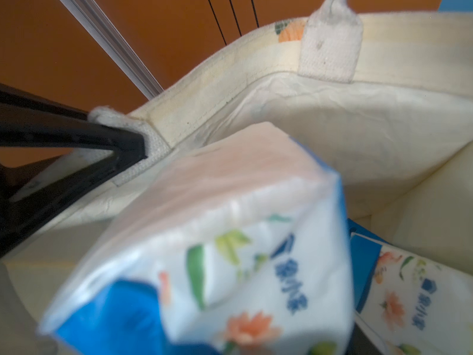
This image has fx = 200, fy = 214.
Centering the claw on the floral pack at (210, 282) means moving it 12 mm to the left and 42 mm up.
